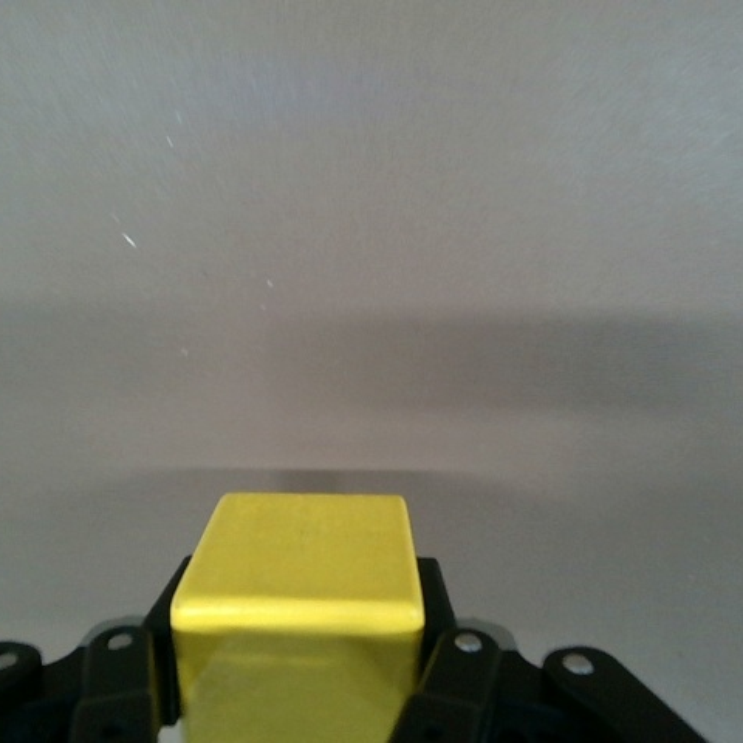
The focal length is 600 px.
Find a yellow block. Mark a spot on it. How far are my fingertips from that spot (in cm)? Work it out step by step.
Where the fingertips would meet: pixel (314, 592), depth ≈ 16.4 cm
Yellow block: pixel (299, 612), depth ≈ 11.9 cm
Ahead = object depth - fingertip depth = 11.9 - 16.4 = -4.5 cm
Right of the fingertips ≈ 0.0 cm
Down from the fingertips ≈ -1.2 cm
Distance = √(ahead² + right² + down²) = √((-4.5)² + 0.0² + (-1.2)²) = 4.7 cm
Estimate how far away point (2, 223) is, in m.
0.175
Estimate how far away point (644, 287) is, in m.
0.184
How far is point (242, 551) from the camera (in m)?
0.136
